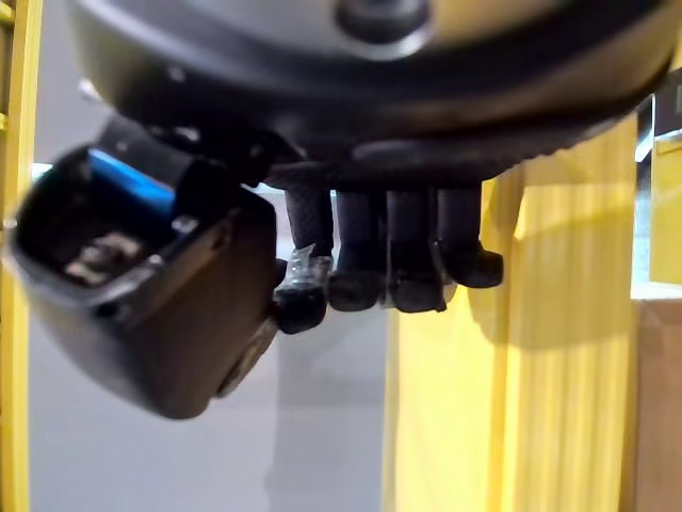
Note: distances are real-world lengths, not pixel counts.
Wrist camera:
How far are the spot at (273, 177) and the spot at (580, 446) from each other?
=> 14.7 centimetres
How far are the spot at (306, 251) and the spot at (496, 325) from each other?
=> 8.2 centimetres
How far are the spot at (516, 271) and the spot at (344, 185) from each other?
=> 7.6 centimetres
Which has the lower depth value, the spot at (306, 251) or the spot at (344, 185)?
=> The spot at (344, 185)
